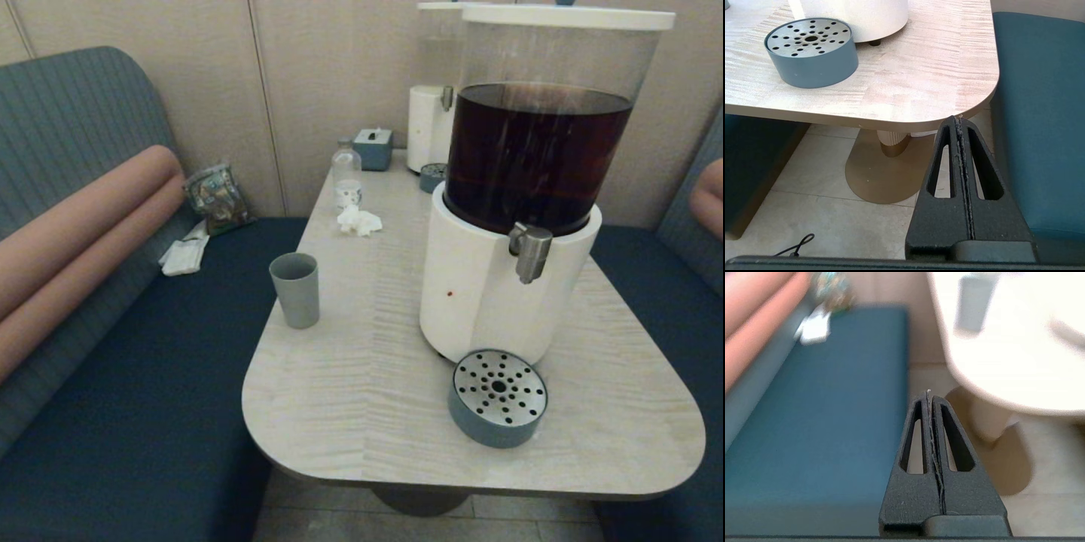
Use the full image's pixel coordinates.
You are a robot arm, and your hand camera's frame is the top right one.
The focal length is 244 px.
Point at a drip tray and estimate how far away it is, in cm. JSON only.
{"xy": [813, 52], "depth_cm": 33.0}
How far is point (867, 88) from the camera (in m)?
0.359
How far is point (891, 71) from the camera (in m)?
0.390
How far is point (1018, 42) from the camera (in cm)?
108.9
